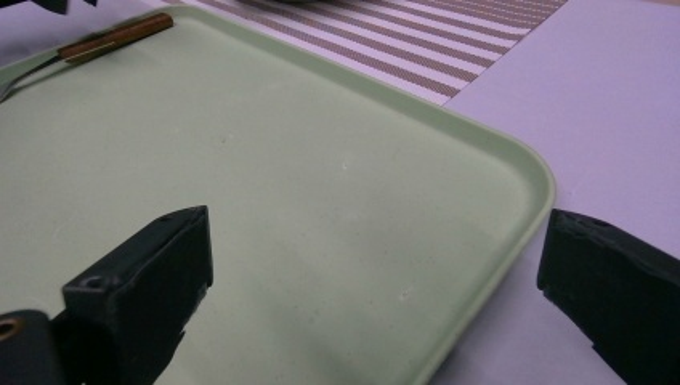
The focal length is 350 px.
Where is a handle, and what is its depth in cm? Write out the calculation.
Pixel: (79, 52)
Edge pixels: (63, 58), (171, 19)
Size in pixels = √((171 − 63)² + (58 − 19)²) = 115 px
Real size ≈ 9.7 cm
Depth = focal length × real size / size in pixels = 350 × 9.7 / 115 = 29.5 cm
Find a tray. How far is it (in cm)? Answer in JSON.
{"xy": [379, 202], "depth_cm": 17.0}
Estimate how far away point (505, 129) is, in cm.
20.1
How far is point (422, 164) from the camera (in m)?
0.184
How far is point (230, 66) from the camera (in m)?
0.272
